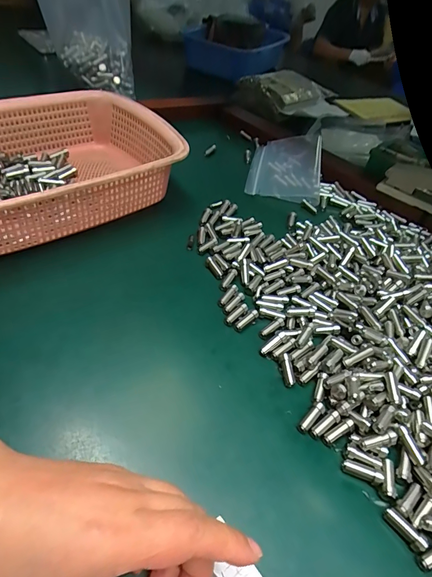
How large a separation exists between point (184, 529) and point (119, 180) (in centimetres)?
31.5

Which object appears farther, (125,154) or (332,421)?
(125,154)

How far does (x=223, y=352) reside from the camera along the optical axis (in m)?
0.319

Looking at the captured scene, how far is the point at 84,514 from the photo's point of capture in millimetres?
162

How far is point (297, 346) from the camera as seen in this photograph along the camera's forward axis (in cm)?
31.8

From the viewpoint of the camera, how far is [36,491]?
0.170 m

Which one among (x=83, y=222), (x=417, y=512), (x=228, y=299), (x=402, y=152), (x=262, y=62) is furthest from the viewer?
(x=262, y=62)

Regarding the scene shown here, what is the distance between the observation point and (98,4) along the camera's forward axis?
501mm

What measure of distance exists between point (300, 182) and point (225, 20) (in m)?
0.516

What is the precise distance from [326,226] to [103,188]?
0.273 metres

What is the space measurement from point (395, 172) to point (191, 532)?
1.608 ft

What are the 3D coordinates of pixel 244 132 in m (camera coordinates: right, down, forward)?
(0.048, -0.263, 0.606)

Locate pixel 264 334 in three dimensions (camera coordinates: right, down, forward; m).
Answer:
(0.045, 0.043, 0.332)

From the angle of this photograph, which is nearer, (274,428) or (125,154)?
(274,428)

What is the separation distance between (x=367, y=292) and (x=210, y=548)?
0.919ft

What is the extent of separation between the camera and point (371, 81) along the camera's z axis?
6.259 feet

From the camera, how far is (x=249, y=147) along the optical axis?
22.89 inches

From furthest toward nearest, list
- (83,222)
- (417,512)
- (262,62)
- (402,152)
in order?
1. (262,62)
2. (402,152)
3. (83,222)
4. (417,512)

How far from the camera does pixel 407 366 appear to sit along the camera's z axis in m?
0.311

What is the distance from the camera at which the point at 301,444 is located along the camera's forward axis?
271mm

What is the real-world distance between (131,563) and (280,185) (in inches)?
18.41

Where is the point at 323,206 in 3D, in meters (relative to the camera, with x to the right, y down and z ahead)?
(0.148, -0.114, 0.496)

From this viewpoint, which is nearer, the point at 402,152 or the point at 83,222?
the point at 83,222
